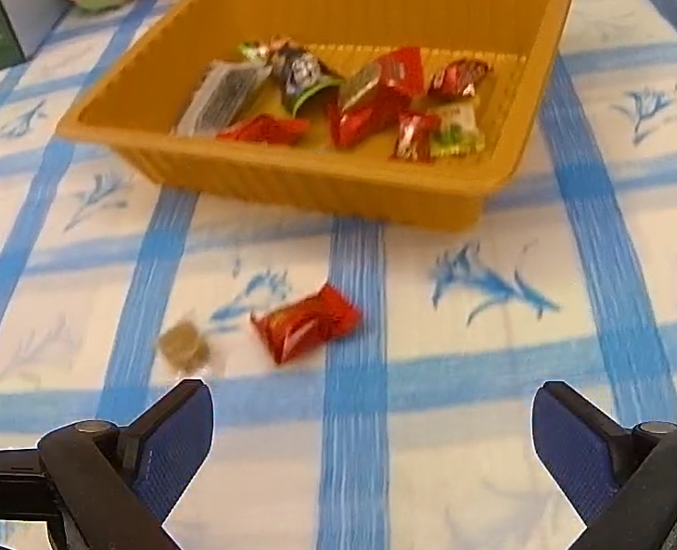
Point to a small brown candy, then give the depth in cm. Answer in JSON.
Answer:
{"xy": [184, 346], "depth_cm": 32.7}

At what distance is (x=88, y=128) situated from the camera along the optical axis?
1.233ft

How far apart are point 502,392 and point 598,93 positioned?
0.712 feet

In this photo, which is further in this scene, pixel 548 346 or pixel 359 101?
pixel 359 101

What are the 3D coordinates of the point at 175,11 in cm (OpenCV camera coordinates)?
(-11.6, -18.3, 45.3)

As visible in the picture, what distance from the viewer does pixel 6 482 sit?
0.08 meters

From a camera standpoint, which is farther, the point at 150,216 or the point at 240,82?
the point at 240,82

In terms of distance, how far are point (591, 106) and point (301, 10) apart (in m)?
0.22

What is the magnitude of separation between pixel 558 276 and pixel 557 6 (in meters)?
0.15

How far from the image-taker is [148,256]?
392 mm

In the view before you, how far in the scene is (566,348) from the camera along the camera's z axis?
287 millimetres

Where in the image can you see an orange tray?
(282, 179)

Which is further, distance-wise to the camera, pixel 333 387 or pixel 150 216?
pixel 150 216

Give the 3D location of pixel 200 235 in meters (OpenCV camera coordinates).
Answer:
(-0.079, -0.022, 0.394)

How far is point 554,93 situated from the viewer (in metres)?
0.41

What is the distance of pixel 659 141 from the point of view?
35.7 cm

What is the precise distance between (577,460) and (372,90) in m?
0.31

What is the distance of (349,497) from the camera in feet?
0.87

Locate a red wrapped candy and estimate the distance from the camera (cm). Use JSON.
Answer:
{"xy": [305, 322], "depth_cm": 31.3}

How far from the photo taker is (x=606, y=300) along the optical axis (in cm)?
29.8
